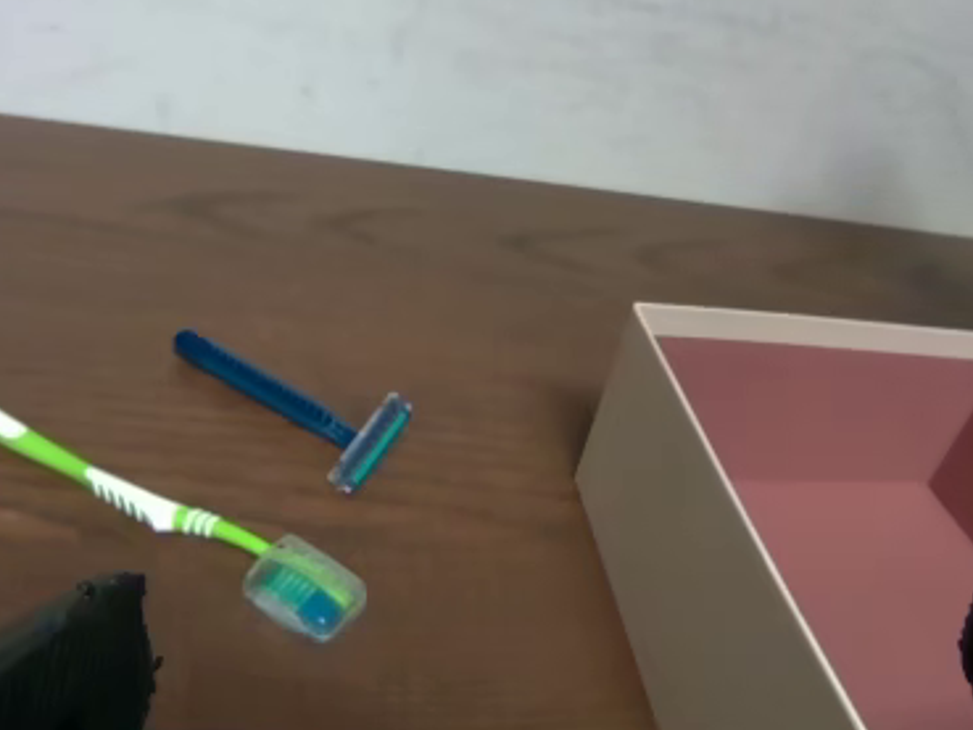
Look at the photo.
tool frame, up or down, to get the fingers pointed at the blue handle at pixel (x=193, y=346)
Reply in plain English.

You'd move down.

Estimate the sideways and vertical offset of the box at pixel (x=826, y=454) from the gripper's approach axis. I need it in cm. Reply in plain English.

Move the gripper 13.6 centimetres right and 17.0 centimetres down.

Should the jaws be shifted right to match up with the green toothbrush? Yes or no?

no

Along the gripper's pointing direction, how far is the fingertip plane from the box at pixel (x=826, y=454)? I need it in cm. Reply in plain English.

Close to 26.6 centimetres.

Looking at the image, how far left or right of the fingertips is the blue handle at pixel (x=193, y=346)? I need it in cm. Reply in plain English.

That's 15.6 centimetres left.

